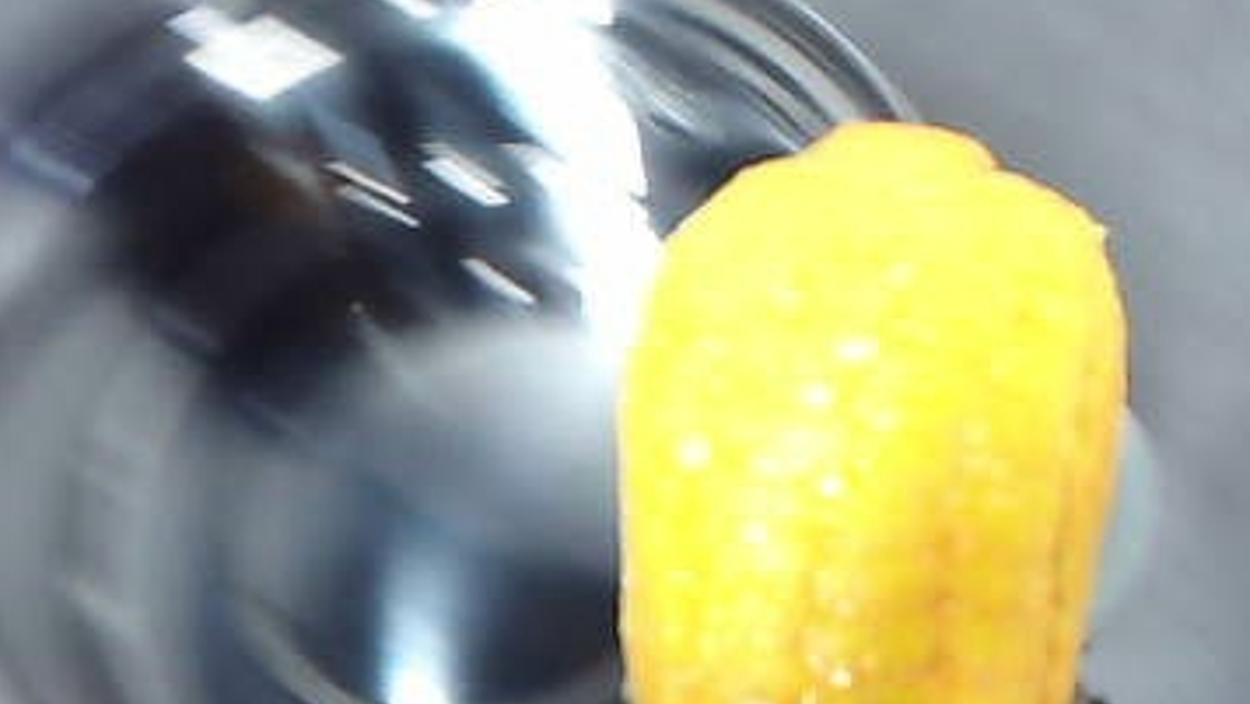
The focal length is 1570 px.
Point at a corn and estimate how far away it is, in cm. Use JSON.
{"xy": [873, 394], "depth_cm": 10.0}
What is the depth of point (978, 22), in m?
0.53
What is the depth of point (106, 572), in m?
0.38
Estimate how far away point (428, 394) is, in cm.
42.5
